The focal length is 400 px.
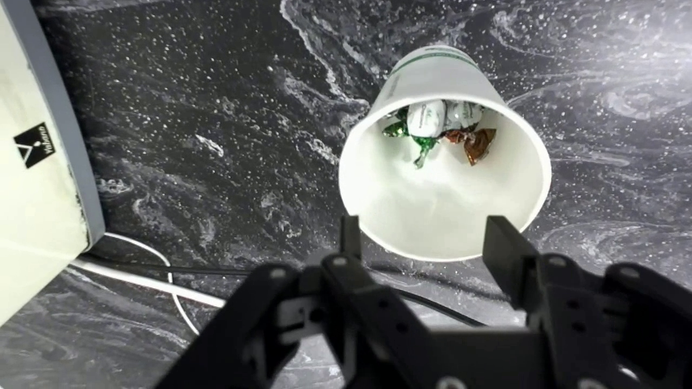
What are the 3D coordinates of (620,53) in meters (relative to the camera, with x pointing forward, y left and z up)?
(0.226, -0.154, 0.081)

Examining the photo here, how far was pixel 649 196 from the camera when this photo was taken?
0.908 ft

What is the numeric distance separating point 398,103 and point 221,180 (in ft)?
0.70

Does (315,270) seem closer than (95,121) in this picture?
Yes

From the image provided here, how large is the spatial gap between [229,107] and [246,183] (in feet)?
0.21

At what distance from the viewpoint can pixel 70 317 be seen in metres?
0.49

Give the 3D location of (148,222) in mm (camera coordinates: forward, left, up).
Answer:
(365, 184, -25)

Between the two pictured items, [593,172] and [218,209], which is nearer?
[593,172]

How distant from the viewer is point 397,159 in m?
0.24

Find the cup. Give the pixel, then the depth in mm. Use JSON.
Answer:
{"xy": [443, 211], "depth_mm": 216}

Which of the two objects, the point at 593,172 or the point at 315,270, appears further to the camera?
the point at 593,172

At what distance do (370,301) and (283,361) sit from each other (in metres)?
0.04

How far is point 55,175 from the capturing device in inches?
11.47

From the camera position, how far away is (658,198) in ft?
0.91

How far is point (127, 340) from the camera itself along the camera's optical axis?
1.653 feet

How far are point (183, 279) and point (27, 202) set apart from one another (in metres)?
0.17

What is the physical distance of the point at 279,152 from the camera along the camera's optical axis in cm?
29.7

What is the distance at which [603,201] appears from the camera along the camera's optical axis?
28.4cm
